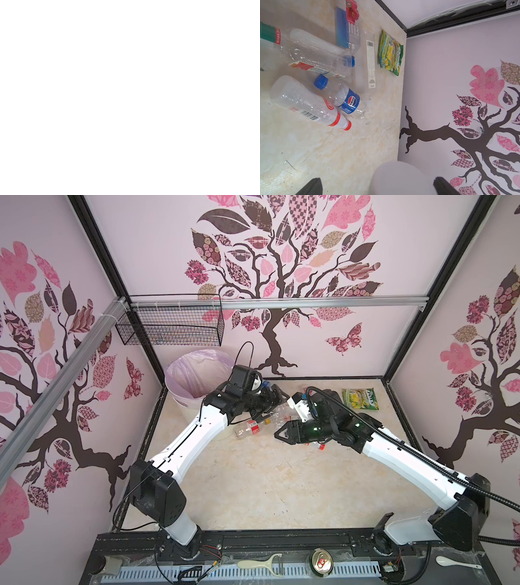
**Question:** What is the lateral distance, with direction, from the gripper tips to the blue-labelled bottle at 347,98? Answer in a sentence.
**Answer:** The left-right offset of the blue-labelled bottle at 347,98 with respect to the end effector is 0.071m to the left.

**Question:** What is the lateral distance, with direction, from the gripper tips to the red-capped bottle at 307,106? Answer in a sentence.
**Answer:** The left-right offset of the red-capped bottle at 307,106 with respect to the end effector is 0.132m to the left.

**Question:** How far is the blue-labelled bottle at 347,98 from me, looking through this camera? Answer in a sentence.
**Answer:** From the viewpoint of this photo, the blue-labelled bottle at 347,98 is 0.338m away.

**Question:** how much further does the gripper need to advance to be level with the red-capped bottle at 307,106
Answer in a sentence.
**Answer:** Projected onto the approach axis, the distance from the fingertips to the red-capped bottle at 307,106 comes to 0.175m.

